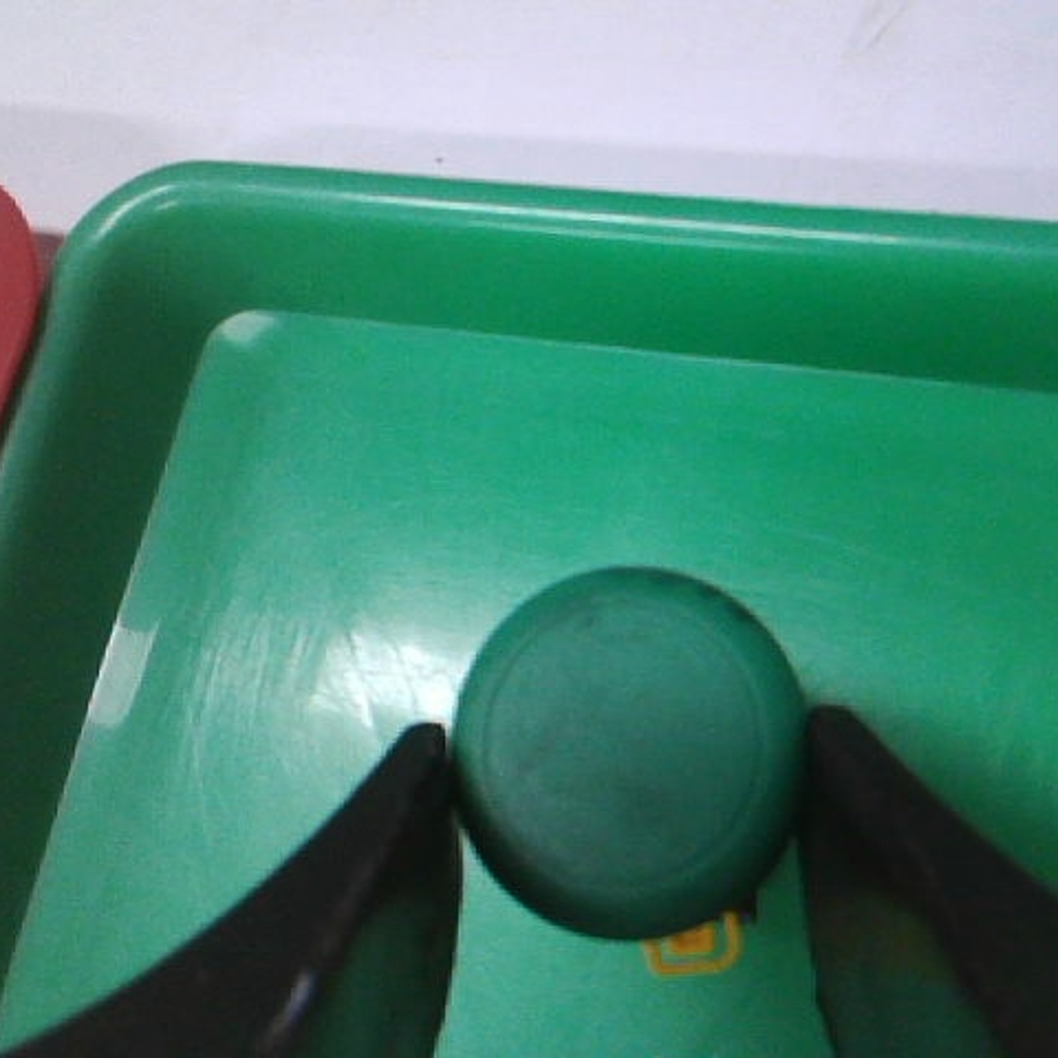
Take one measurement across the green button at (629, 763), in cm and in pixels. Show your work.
Real span ≈ 3.8 cm
Opposite edges: (629, 569), (629, 935)
Span in pixels = 935 - 569 = 366 px
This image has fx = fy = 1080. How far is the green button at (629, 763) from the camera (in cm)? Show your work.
Depth = focal length · real span / span in pixels = 1080 · 3.8 / 366 = 11.2 cm
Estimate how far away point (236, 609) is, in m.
0.215
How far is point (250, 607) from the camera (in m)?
0.215
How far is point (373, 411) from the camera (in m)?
0.223
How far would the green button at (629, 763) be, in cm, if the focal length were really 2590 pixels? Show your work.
Depth = focal length · real span / span in pixels = 2590 · 3.8 / 366 = 26.9 cm
